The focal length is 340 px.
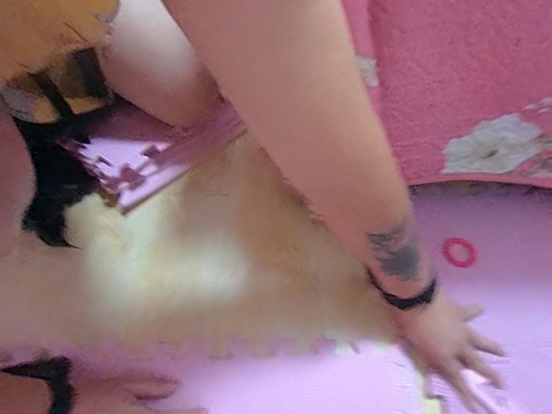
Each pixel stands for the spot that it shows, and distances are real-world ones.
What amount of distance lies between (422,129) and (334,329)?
299 mm

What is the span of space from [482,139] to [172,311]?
50.5 cm

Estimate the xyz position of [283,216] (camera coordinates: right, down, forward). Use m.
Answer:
(0.013, 0.017, 0.581)

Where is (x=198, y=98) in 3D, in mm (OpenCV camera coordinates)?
(-116, -164, 517)

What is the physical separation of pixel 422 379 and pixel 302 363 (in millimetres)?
160

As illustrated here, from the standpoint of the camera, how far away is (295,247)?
557mm

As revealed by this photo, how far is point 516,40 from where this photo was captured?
0.334m

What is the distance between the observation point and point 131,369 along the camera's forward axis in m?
0.436

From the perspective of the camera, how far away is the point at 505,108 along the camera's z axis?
16.30 inches

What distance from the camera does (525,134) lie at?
449mm

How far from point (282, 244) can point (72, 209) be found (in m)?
0.342

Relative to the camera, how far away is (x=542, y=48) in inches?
13.17

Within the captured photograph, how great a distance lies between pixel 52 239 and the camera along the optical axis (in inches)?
20.16

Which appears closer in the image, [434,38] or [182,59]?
[434,38]

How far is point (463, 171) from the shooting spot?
0.528m

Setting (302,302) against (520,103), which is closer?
(520,103)

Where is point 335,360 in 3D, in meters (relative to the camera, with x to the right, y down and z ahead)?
(0.082, 0.210, 0.464)

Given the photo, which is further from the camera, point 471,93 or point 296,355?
point 296,355

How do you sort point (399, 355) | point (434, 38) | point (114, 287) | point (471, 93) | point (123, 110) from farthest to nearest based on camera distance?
point (123, 110), point (114, 287), point (399, 355), point (471, 93), point (434, 38)

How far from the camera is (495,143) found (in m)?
0.472

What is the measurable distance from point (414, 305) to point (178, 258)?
35.5cm

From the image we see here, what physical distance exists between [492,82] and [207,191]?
0.447 m

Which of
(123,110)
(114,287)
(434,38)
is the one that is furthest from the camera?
(123,110)
